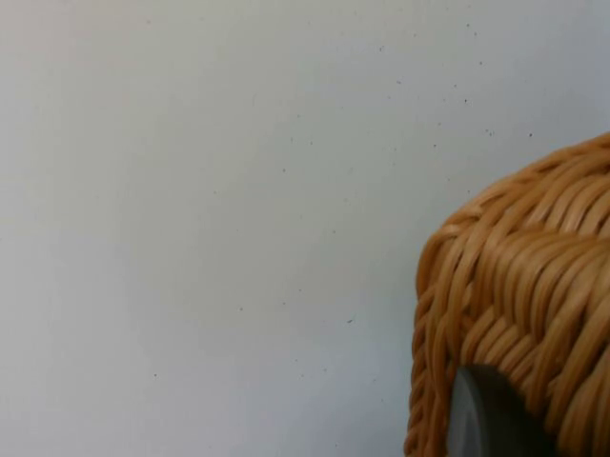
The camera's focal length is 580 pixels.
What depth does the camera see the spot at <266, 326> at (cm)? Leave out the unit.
27.4
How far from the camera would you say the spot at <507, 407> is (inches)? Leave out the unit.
3.8
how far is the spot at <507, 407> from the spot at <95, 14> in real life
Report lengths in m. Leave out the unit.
0.186
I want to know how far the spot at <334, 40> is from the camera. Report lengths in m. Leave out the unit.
0.257
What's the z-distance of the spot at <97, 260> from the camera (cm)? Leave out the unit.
22.7
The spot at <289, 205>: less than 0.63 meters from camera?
Yep.
